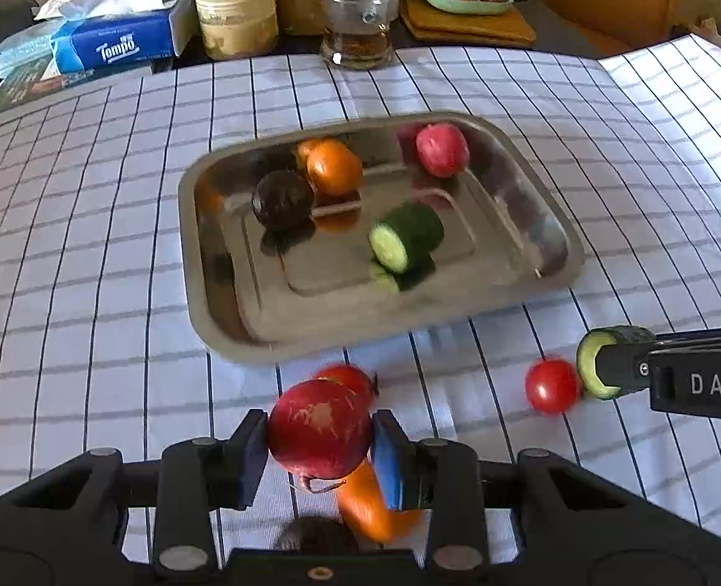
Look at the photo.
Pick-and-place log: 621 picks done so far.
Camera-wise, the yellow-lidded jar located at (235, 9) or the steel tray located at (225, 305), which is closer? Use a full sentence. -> Of the yellow-lidded jar located at (235, 9) and the steel tray located at (225, 305), the one in front from the camera's view is the steel tray.
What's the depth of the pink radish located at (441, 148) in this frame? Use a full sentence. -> The distance between the lens and the pink radish located at (441, 148) is 13.3 inches.
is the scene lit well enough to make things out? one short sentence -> Yes, it's bright enough to see the objects clearly.
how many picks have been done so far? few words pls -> 621 picks
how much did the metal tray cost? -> can't tell from the photo
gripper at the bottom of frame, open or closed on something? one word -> Closed
